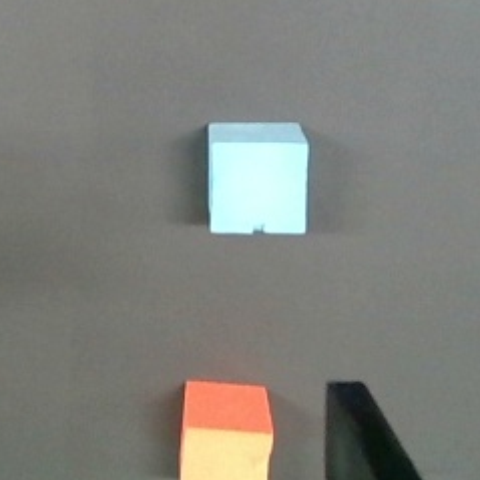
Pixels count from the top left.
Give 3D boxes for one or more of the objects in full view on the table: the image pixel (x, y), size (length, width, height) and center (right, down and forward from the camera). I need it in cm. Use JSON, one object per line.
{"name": "light blue cube", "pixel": [258, 171], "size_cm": [6.3, 6.1, 5.7], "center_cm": [1.0, -4.6, 52.5]}

